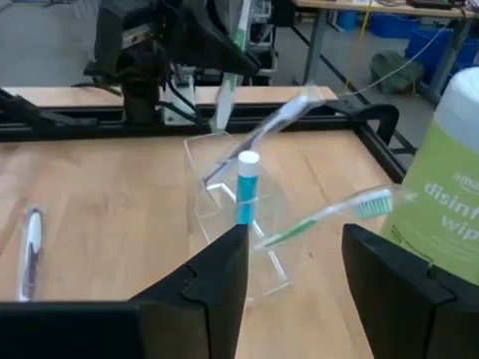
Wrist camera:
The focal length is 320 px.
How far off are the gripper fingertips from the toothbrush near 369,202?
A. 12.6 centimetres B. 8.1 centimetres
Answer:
A. 12.6 centimetres
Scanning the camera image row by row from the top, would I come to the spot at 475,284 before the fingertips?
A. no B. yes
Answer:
A. no
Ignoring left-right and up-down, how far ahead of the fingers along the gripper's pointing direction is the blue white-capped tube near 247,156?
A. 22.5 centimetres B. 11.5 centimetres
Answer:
A. 22.5 centimetres
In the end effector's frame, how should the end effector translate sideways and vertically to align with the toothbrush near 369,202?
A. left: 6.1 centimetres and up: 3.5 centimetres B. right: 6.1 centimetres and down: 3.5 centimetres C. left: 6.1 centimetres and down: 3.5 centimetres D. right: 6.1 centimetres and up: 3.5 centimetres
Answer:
B. right: 6.1 centimetres and down: 3.5 centimetres
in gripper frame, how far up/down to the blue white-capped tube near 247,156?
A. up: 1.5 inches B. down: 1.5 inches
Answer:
B. down: 1.5 inches
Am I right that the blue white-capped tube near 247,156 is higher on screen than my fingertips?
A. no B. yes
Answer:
B. yes
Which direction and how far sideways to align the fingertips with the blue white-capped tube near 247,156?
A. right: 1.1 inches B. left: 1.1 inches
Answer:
B. left: 1.1 inches
